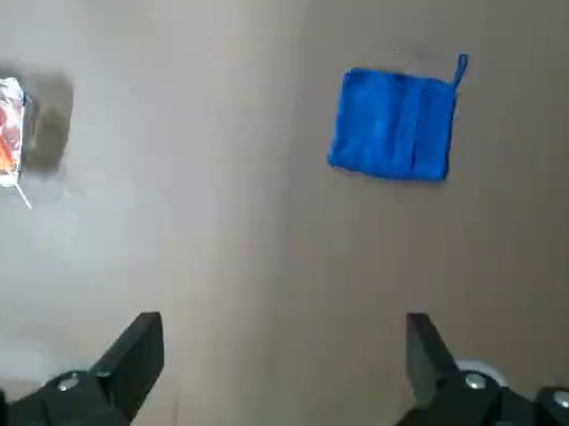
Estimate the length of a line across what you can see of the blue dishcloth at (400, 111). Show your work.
True size ≈ 16.7 cm
Edge pixels: (339, 100), (451, 121)
Size in the image = √((451 - 339)² + (121 - 100)²) = 114 px
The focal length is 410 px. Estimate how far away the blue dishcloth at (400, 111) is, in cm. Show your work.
Distance from the camera = focal length × true size / size in the image = 410 × 16.7 / 114 = 60.1 cm
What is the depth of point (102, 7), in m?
0.60
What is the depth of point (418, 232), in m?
0.62
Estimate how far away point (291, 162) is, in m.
0.62
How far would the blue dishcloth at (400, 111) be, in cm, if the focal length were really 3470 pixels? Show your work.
Distance from the camera = focal length × true size / size in the image = 3470 × 16.7 / 114 = 508.3 cm
